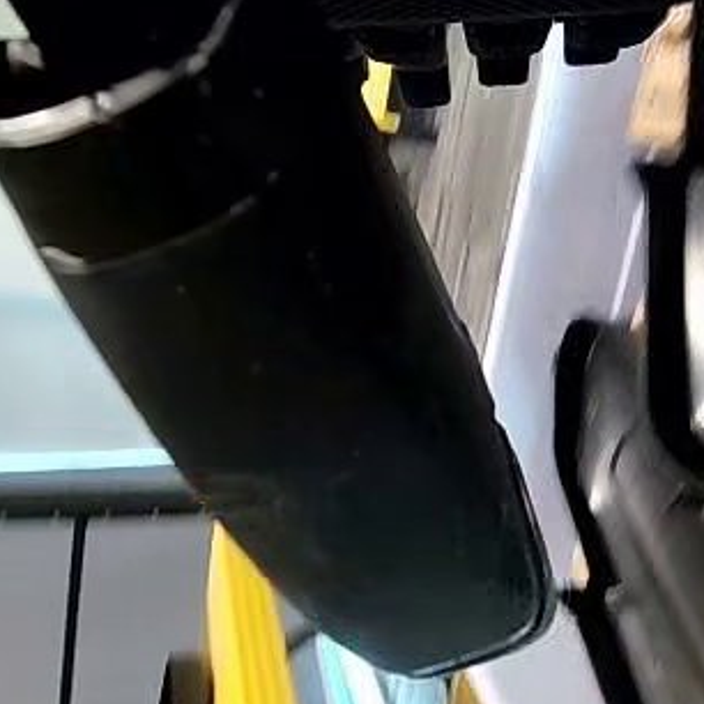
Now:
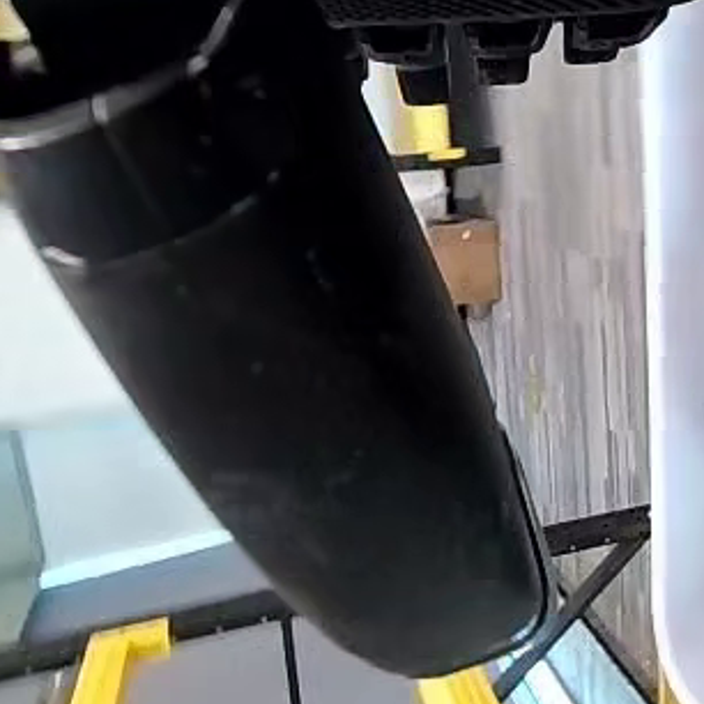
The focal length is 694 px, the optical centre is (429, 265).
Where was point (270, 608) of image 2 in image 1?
[73, 508]
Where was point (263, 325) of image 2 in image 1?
on the gripper
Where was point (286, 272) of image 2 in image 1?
on the gripper
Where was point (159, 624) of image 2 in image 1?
out of view
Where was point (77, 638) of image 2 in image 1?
out of view
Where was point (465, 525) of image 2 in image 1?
on the gripper
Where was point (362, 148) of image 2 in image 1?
on the gripper
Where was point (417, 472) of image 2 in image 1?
on the gripper
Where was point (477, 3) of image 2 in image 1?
on the gripper
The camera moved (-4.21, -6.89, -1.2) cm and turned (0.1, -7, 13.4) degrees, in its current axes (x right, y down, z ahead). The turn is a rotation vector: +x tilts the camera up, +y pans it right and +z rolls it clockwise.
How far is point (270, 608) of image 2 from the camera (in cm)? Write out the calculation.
In image 1: (73, 508)
Lens distortion: small
Without the rotation = (73, 508) rotated by (-0.1, 7, -13.4) degrees = (235, 561)
Disparity in y = 561 - 608 = -47 px
Pixels from centre = 561 - 265 = 296 px
Depth = (focal length * move down - pixels from centre * move ahead) / disparity = (694 * (-6.89) - 296 * (-1.2)) / (-47) = (-4781.66 - (-355.2)) / (-47) = -4426.46 / (-47) = 94.2 cm
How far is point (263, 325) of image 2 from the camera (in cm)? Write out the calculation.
In image 1: it moves with the camera, so can't triangulate
Estimated depth: about 6.1 cm
